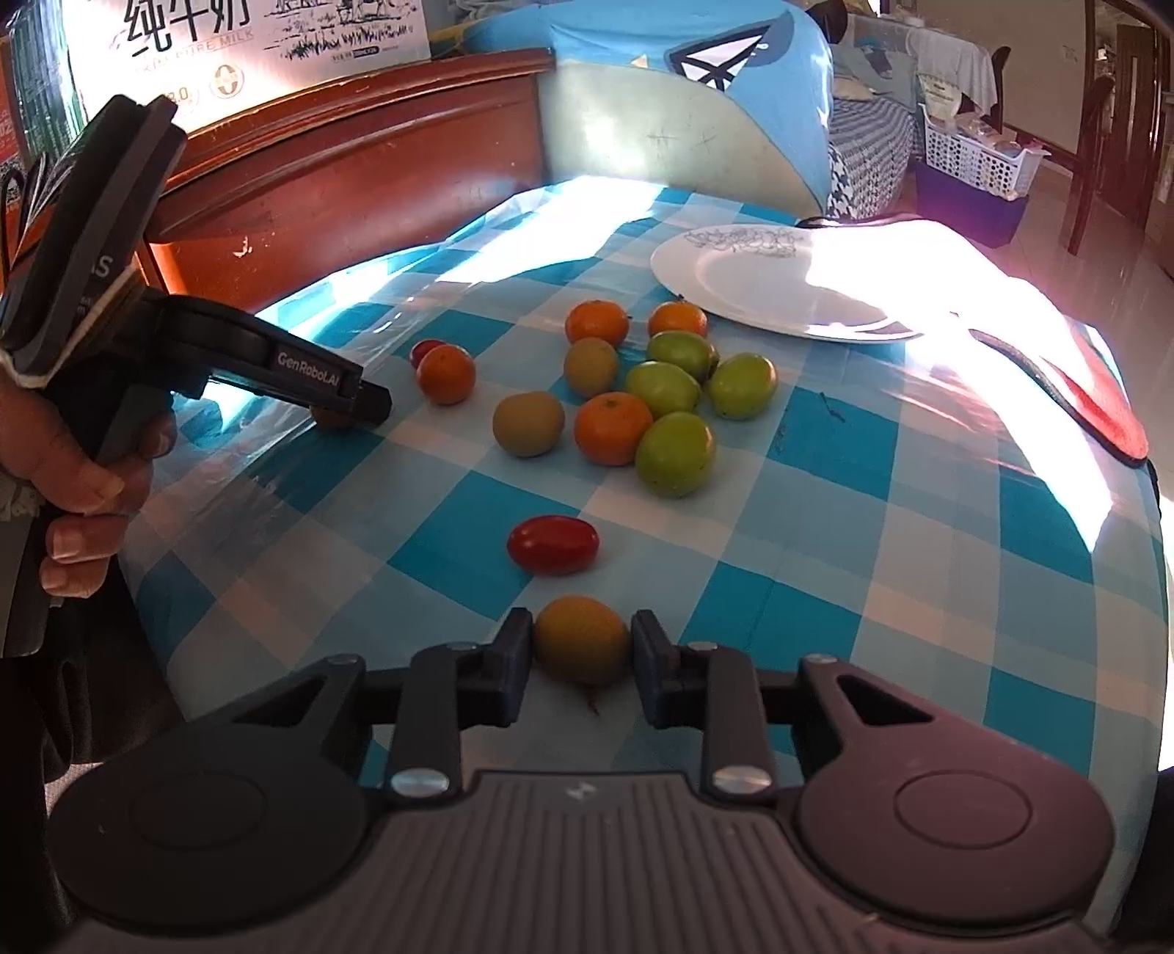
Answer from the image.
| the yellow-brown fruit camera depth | 13.2 cm |
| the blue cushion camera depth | 38.2 cm |
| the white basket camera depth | 112.0 cm |
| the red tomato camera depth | 18.4 cm |
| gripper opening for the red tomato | 2.1 cm |
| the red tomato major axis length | 3.2 cm |
